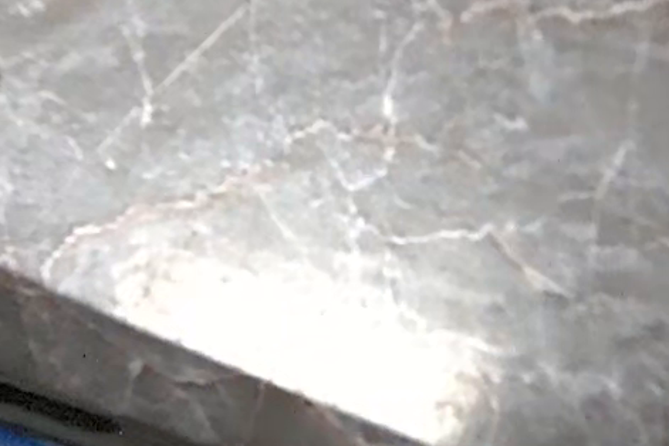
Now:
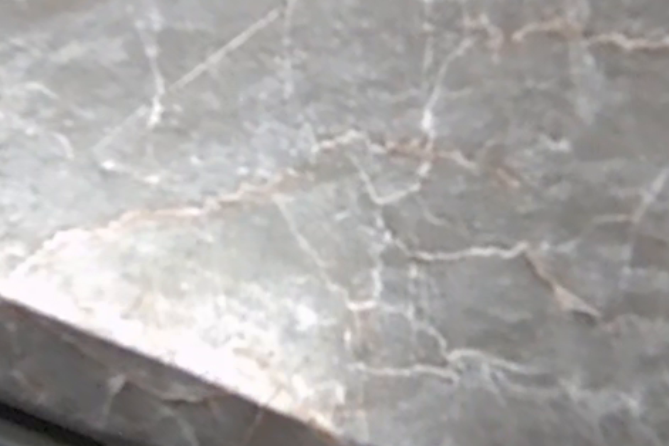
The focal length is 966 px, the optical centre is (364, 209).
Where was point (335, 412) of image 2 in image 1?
[329, 394]
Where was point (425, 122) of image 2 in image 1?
[386, 108]
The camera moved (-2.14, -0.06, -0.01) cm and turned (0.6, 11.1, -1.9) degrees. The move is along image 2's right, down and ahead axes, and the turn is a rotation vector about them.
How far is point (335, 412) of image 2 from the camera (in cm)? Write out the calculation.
Match in image 1: (329, 394)
Lens distortion: small, but non-square pixels can throw off triangulation
Estimated depth ≈ 10.1 cm
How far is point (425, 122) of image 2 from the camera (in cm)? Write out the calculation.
Match in image 1: (386, 108)
Lens distortion: small
Without the rotation = (386, 108) rotated by (-0.6, -11.1, 1.9) degrees = (201, 115)
Shift in x = 201 - 425 = -224 px
Pixels from centre = 201 - 364 = -163 px
Depth = (focal length * move right - pixels from centre * move ahead) / shift = (966 * (-2.14) - (-163) * (-0.01)) / (-224) = (-2067.24 - 1.63) / (-224) = -2068.87 / (-224) = 9.2 cm
